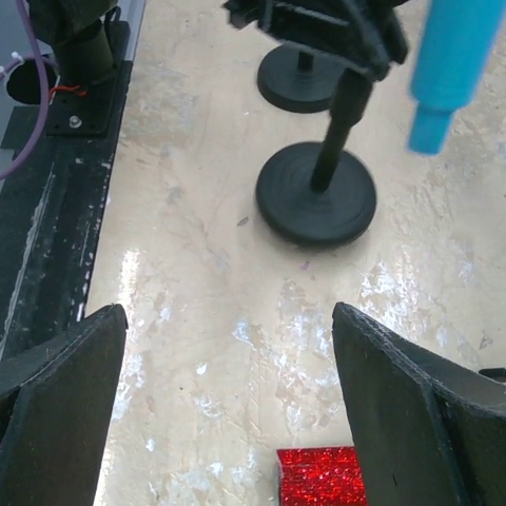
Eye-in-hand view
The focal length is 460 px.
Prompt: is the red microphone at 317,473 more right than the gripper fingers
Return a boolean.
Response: True

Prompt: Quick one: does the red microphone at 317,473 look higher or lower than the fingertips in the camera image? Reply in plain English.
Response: The red microphone at 317,473 is lower in the camera image.

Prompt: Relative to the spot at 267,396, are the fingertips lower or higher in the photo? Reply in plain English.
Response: In the photo, the fingertips appear higher than the spot at 267,396.

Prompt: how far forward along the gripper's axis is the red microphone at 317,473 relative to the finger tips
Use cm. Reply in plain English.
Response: Still 2.3 cm.

